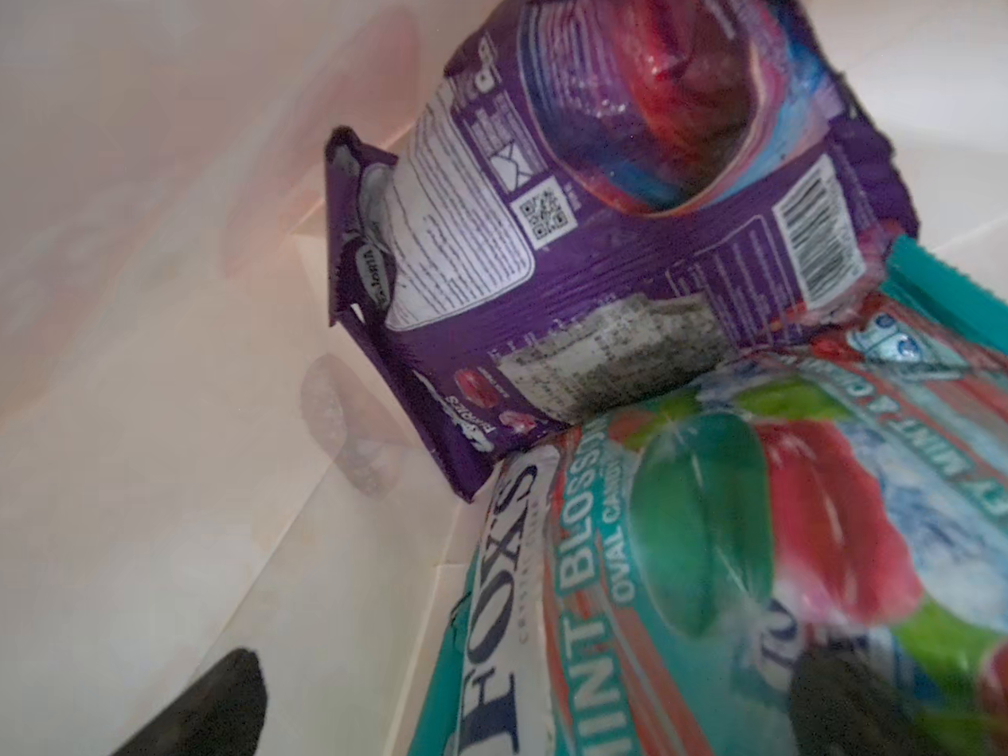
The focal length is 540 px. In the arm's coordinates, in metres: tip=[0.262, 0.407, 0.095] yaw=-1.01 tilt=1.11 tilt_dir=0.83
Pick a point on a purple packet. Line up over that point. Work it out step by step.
Purple packet: pixel (636, 228)
Spot straight below the gripper: (546, 676)
Error right in the picture ≈ 0.033 m
Error up in the picture ≈ 0.079 m
Picture right, in the arm's axes = (cos(yaw), sin(yaw)) = (cos(-1.01), sin(-1.01)) = (0.532, -0.847)
Picture up, in the arm's axes = (-sin(yaw), cos(yaw)) = (0.847, 0.532)
Move = error right · picture right + error up · picture up = 0.033 · (0.532, -0.847) + 0.079 · (0.847, 0.532) = (0.084, 0.014) m
Target = tip + move = (0.262, 0.407) + (0.084, 0.014) = (0.346, 0.421) m
Length of the move = √(0.084² + 0.014²) = 0.085 m
Lined up before moving (within 0.02 m)? 0.085 ≥ 0.02, so no
